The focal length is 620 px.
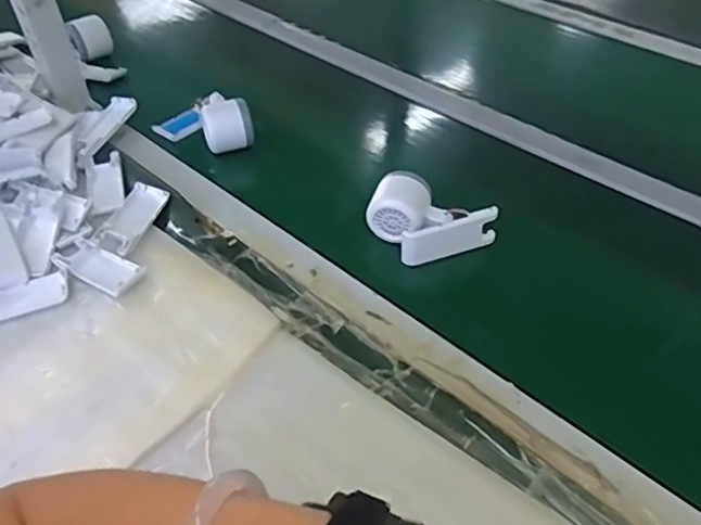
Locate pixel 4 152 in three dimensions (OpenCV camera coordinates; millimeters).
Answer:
(-389, -124, 695)

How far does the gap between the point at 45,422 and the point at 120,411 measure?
57mm

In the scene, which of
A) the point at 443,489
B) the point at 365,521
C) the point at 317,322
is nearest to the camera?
the point at 365,521

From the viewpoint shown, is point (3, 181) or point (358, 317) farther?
point (3, 181)

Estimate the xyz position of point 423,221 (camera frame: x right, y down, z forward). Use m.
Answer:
(0.073, -0.041, 0.618)

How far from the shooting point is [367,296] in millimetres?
589

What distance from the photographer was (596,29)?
100.2 centimetres

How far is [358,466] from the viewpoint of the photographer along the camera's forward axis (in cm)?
46.7

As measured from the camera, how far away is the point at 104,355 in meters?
0.534

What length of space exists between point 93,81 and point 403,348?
0.634 metres

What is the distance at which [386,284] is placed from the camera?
2.112ft

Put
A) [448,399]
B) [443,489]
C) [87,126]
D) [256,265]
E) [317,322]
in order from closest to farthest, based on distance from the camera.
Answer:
[443,489]
[448,399]
[317,322]
[256,265]
[87,126]

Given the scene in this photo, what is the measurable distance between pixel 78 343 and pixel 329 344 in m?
0.222

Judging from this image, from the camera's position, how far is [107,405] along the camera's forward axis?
49.7cm

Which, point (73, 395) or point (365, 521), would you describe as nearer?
point (365, 521)

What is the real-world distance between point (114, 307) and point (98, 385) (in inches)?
3.30

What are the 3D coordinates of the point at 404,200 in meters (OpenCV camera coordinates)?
(0.054, -0.063, 0.627)

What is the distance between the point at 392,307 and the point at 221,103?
13.48 inches

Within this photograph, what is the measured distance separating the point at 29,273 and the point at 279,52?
482 mm

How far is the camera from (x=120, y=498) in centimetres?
32.5

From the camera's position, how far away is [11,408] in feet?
1.628

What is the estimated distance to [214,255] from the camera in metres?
0.635

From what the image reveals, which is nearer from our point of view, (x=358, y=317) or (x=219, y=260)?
(x=358, y=317)
